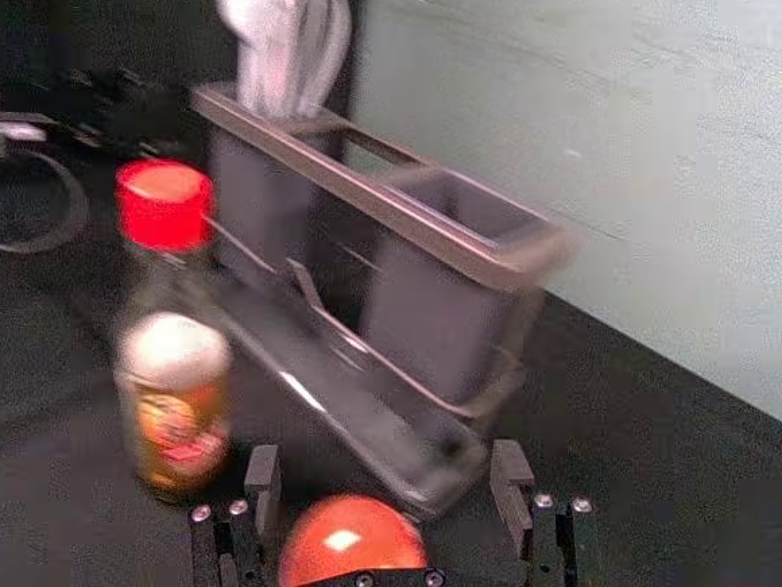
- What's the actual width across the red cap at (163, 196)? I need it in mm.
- 33 mm
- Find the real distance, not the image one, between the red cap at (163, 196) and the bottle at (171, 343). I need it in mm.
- 63 mm
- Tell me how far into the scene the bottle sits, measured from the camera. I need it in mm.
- 218 mm
